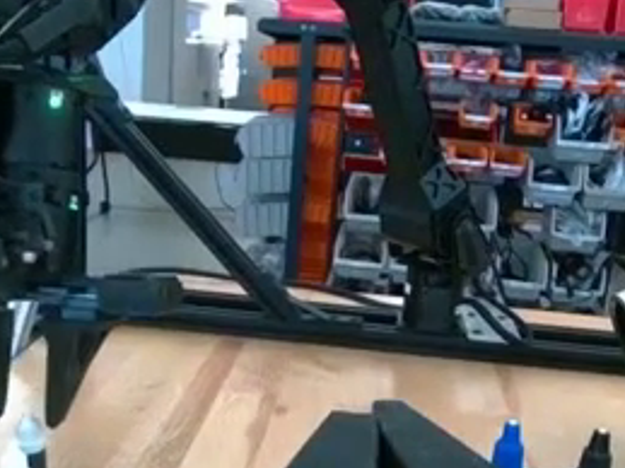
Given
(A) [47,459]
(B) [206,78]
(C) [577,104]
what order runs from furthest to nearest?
(B) [206,78] → (C) [577,104] → (A) [47,459]

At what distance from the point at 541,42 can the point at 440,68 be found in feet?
0.911

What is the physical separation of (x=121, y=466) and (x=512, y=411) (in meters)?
0.314

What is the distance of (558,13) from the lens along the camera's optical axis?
2.201 m

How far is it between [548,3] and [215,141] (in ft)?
6.280

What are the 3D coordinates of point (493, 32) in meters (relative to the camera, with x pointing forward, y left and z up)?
(2.212, -0.496, 0.550)

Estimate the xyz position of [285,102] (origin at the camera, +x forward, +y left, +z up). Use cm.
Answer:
(264.6, 9.1, 43.2)

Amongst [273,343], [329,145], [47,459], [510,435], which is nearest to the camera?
[510,435]

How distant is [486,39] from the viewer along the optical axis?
7.320ft

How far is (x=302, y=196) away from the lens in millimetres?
2607

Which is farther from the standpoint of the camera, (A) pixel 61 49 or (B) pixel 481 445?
(B) pixel 481 445

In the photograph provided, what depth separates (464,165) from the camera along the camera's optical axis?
2221 millimetres

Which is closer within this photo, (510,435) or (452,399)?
(510,435)

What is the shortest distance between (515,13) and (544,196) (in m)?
0.517

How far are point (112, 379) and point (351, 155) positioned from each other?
6.268ft

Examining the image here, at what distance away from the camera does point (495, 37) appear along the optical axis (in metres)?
2.218

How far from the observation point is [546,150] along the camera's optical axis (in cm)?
218.8

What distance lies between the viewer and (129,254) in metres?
3.471

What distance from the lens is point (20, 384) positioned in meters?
0.603

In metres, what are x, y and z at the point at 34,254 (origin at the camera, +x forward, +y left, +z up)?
(0.417, 0.149, -0.011)

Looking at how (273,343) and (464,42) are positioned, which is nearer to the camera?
(273,343)

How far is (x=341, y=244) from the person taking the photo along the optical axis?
2504 millimetres

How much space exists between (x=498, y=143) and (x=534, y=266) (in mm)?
377
